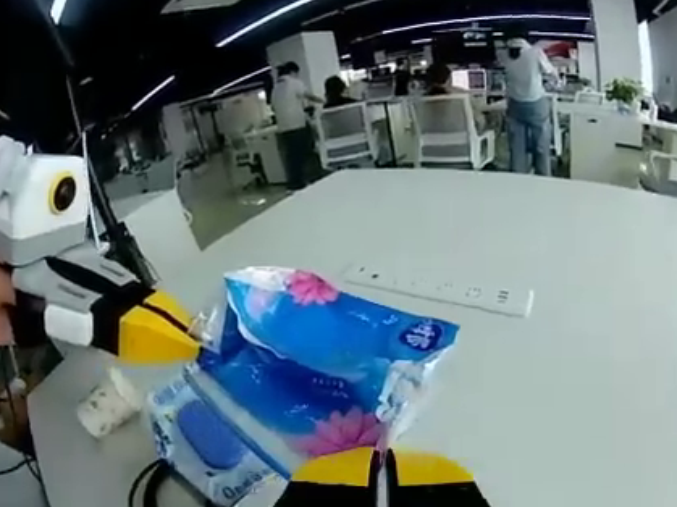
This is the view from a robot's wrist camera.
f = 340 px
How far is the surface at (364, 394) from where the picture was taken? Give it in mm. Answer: Roughly 132 mm.
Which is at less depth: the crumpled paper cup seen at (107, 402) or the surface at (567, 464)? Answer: The surface at (567, 464).
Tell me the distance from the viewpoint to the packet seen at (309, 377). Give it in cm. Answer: 14.9 cm from the camera.
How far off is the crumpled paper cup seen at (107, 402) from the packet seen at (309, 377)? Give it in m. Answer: Around 0.354 m, point to point.
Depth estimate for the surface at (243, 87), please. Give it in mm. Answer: Estimated at 5292 mm.
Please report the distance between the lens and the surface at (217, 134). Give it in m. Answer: Roughly 5.340 m.
